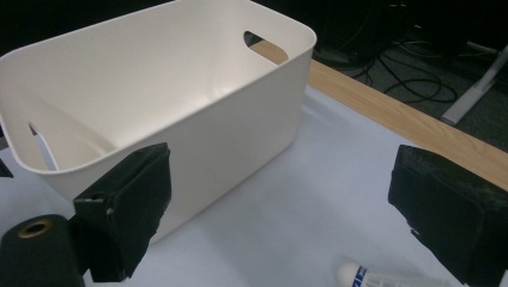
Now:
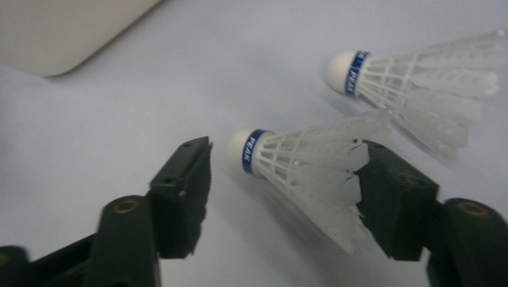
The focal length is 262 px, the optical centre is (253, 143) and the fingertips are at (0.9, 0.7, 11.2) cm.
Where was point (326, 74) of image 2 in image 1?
[336, 275]
